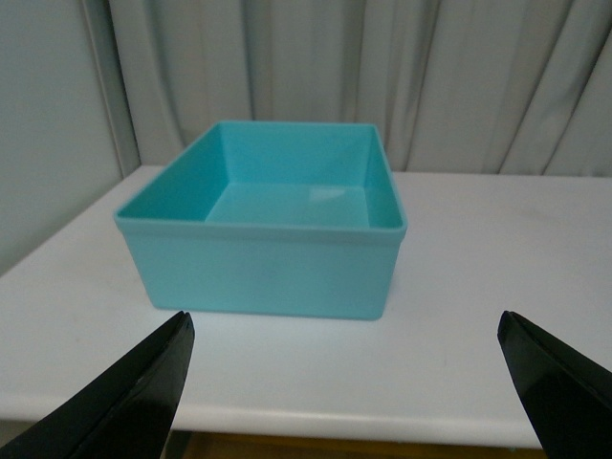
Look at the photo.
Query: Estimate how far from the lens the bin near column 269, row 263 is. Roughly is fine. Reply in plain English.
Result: It's about 34 cm away.
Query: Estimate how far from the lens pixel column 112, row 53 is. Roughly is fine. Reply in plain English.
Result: It's about 60 cm away.
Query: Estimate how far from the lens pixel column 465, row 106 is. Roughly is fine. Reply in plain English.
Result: It's about 59 cm away.
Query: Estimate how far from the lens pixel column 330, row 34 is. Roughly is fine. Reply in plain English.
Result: It's about 55 cm away.
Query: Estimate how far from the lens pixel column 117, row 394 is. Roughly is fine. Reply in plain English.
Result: It's about 7 cm away.
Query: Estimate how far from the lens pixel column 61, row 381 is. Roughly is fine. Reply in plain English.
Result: It's about 33 cm away.
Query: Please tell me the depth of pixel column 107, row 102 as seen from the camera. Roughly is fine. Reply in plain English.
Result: Depth: 60 cm.
